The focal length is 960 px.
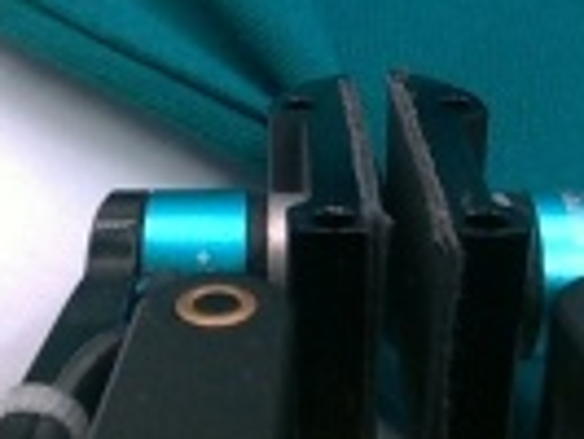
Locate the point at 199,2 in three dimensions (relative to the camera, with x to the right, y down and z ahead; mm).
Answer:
(-13, -30, 130)

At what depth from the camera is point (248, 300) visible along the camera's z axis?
0.076 m

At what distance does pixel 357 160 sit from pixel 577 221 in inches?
0.83

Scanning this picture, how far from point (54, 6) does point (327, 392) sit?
5.9 cm

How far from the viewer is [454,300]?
8.2cm

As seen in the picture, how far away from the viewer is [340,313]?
0.276 ft

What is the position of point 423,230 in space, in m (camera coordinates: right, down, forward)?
(0.012, 0.001, 0.086)

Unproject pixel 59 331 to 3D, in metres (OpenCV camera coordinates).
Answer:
(-0.020, 0.009, 0.081)

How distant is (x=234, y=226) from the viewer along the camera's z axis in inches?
3.48

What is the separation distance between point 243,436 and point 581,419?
27mm

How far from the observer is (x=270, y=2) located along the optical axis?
0.131 meters

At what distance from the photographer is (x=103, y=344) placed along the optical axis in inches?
3.14

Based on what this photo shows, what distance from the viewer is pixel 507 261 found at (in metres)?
0.081

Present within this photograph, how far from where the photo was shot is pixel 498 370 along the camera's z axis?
0.277 feet

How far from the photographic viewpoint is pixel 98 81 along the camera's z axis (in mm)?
108
